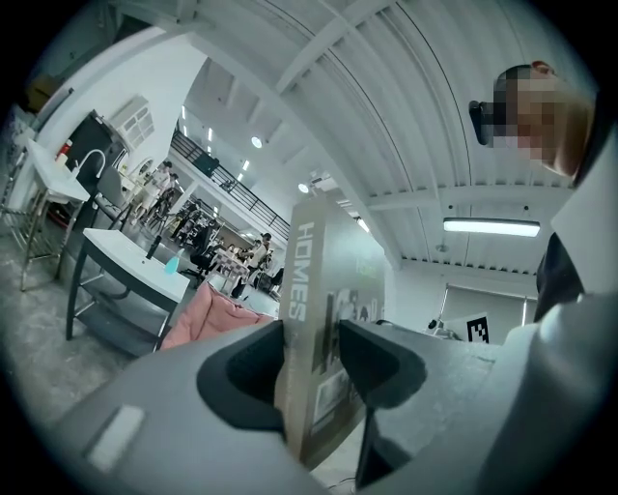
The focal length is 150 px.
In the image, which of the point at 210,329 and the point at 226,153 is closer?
the point at 210,329

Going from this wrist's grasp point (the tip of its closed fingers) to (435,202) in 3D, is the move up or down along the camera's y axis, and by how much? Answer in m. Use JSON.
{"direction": "up", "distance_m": 0.565}

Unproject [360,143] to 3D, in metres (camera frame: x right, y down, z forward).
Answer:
(0.570, -1.215, 1.420)

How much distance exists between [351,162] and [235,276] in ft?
8.00

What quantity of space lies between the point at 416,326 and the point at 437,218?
1.98 m

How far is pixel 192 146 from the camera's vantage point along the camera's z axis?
4274 millimetres

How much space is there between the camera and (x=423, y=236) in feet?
6.90

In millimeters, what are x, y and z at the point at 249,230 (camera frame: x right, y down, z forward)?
(-3141, -888, 6981)

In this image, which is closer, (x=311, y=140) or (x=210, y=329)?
(x=210, y=329)

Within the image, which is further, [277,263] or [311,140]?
[277,263]

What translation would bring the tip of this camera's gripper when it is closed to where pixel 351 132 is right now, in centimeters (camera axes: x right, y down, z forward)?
(45.0, -135.9, 124.4)

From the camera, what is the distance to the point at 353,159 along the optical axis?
1657 millimetres

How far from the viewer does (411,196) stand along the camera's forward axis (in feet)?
5.05

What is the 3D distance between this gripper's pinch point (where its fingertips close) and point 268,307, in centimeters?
423.5

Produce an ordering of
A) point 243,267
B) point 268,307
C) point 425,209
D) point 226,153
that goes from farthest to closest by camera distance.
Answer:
point 226,153 → point 268,307 → point 243,267 → point 425,209

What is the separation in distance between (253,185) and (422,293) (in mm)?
7427

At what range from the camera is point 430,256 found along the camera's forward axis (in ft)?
7.89

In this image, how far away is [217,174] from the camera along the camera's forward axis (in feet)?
17.09

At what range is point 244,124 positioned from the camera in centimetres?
489.8

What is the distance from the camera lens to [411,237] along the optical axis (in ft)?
7.54

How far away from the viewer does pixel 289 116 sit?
4.088 feet

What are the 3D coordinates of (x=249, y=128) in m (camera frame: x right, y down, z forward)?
(-2.778, -5.392, 5.099)

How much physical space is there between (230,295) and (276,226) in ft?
15.95

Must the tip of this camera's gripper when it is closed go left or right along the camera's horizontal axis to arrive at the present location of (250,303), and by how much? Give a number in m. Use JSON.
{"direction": "left", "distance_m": 1.470}

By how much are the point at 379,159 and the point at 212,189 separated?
6.03 meters

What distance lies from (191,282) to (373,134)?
10.528 feet

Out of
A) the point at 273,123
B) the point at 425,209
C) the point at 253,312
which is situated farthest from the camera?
the point at 273,123
